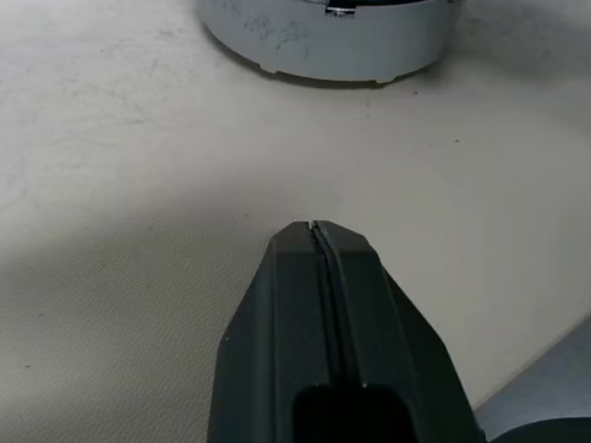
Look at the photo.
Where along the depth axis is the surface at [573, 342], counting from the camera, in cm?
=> 10.9 centimetres or so.
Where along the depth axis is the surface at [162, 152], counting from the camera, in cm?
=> 13.0 centimetres or so.
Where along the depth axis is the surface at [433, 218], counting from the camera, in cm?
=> 12.3 centimetres or so.
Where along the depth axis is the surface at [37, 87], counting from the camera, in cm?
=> 14.2 centimetres or so.
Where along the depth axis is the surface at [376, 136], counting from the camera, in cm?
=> 14.2 centimetres or so.
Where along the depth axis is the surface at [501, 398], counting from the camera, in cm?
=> 10.3 centimetres or so.
